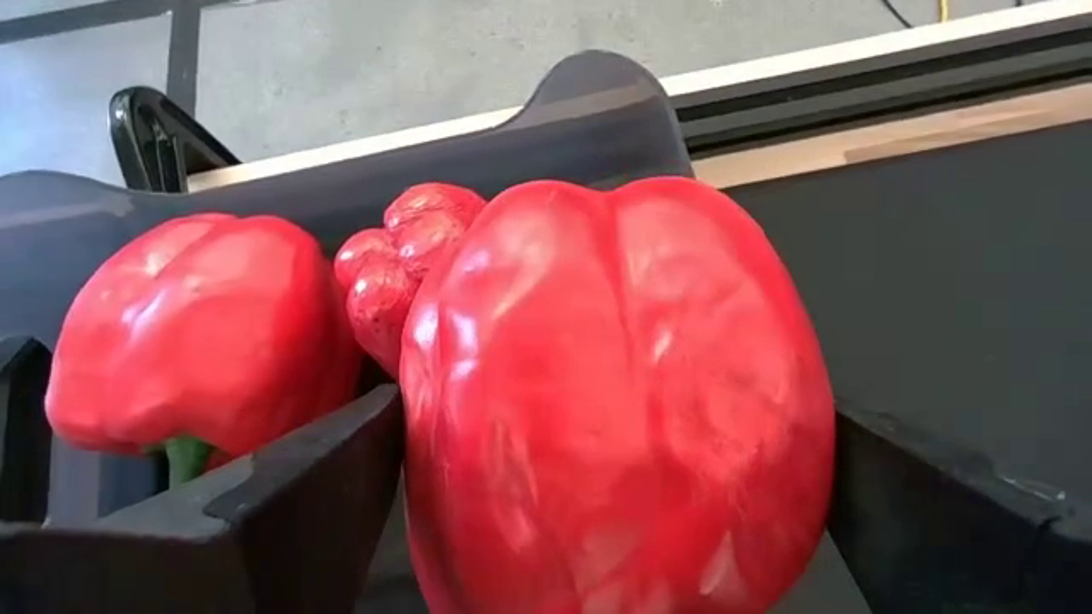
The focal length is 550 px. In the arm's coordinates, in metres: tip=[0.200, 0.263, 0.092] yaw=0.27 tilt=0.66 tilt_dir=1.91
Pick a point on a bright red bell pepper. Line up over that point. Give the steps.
Bright red bell pepper: pixel (623, 376)
Where the gripper would land: (601, 409)
Error right in the image ≈ 0.002 m
Error up in the image ≈ 0.000 m
Image right, in the arm's axes = (cos(yaw), sin(yaw)) = (cos(0.27), sin(0.27)) = (0.964, 0.267)
Image up, in the arm's axes = (-sin(yaw), cos(yaw)) = (-0.267, 0.964)
Move = error right × image right + error up × image up = 0.002 × (0.964, 0.267) + 0.000 × (-0.267, 0.964) = (0.002, 0.001) m
New position = tip + move = (0.200, 0.263) + (0.002, 0.001) = (0.202, 0.264) m
Distance to move = √(0.002² + 0.001²) = 0.002 m
Lined up already (within 0.02 m)? 0.002 < 0.02, so yes
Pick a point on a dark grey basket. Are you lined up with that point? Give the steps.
Dark grey basket: pixel (589, 103)
Where the gripper would land: (601, 409)
Error right in the image ≈ 0.000 m
Error up in the image ≈ 0.089 m
Image right, in the arm's axes = (cos(yaw), sin(yaw)) = (cos(0.27), sin(0.27)) = (0.964, 0.267)
Image up, in the arm's axes = (-sin(yaw), cos(yaw)) = (-0.267, 0.964)
Move = error right × image right + error up × image up = 0.000 × (0.964, 0.267) + 0.089 × (-0.267, 0.964) = (-0.024, 0.086) m
New position = tip + move = (0.200, 0.263) + (-0.024, 0.086) = (0.176, 0.349) m
Distance to move = √((-0.024)² + 0.086²) = 0.089 m
Lined up (within 0.02 m)? 0.089 ≥ 0.02, so no
